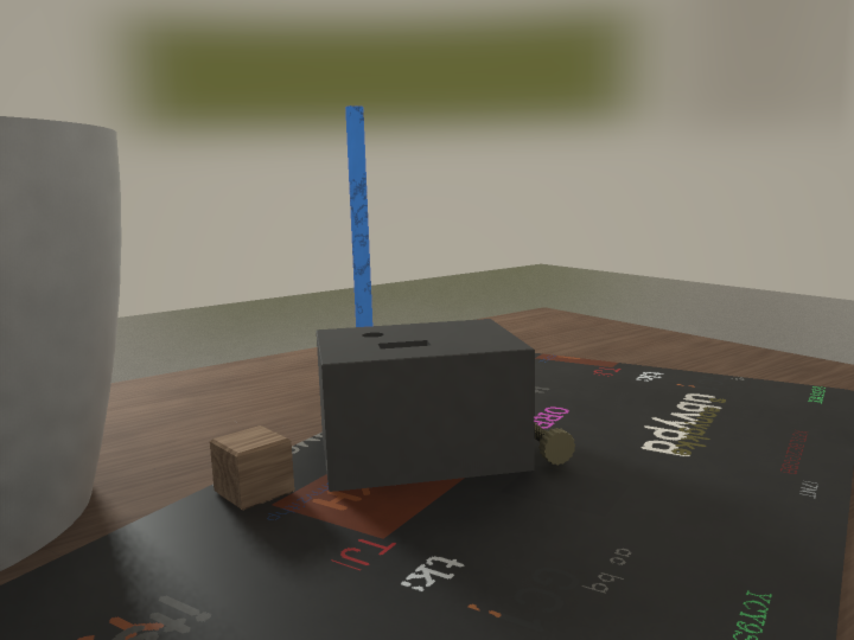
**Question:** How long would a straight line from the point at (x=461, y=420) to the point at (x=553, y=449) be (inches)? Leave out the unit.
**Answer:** 2.2

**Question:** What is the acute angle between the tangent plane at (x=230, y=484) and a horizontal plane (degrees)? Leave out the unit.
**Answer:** 90

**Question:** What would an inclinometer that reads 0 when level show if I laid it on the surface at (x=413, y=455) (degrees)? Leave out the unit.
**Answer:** 90

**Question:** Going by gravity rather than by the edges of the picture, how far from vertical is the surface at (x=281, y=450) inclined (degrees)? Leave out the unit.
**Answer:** 1

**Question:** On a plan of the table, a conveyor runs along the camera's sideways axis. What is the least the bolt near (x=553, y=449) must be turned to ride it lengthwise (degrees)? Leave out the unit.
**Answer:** 71

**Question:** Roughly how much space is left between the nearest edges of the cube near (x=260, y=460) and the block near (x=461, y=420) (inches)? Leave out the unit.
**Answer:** 0.7

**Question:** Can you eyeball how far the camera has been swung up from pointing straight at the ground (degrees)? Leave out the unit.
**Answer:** 79

